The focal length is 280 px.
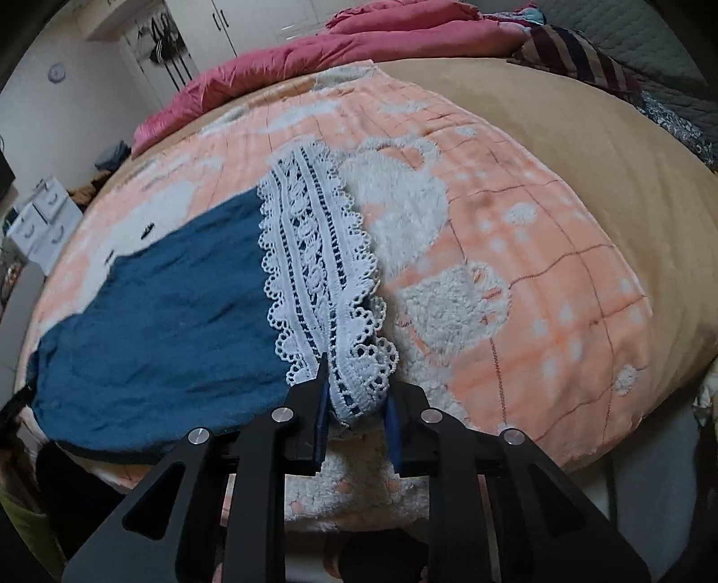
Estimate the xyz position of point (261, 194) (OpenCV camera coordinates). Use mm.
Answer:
(-79, -83, 209)

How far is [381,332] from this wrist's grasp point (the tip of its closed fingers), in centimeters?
2.2

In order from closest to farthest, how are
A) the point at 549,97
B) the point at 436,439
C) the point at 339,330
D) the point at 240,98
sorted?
the point at 436,439 < the point at 339,330 < the point at 549,97 < the point at 240,98

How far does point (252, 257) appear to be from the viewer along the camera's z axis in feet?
0.589

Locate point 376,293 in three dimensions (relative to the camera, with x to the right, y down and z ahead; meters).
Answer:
(0.011, -0.001, 0.149)

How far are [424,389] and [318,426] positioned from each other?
0.065 metres

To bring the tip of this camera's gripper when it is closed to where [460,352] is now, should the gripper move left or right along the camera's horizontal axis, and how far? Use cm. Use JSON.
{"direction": "right", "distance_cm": 4.9}

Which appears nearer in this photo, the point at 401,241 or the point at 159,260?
the point at 401,241

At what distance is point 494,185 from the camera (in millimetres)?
184

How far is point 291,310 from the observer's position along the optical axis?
14.7cm

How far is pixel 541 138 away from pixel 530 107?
0.120m

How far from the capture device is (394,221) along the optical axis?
7.08 inches

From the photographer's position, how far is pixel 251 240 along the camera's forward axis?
7.43 inches

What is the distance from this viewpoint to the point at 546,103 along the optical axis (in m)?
0.281

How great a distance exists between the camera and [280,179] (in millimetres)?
203

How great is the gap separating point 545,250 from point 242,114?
25.34 inches

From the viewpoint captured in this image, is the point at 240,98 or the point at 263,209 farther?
the point at 240,98

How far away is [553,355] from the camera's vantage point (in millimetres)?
110

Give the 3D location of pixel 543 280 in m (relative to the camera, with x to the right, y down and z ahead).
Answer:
(0.105, -0.008, 0.129)

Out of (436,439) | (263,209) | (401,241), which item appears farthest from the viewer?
(263,209)

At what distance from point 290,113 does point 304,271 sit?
1.318 feet

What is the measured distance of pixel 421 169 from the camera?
214mm

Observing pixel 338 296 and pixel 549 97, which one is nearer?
pixel 338 296

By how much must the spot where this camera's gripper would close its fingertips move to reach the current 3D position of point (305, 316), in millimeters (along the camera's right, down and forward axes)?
(-28, -25, 14)

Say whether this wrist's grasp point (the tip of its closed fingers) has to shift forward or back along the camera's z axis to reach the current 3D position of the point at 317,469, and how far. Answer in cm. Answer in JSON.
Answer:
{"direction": "back", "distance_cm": 6.6}

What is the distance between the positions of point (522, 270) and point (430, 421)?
11.0 centimetres
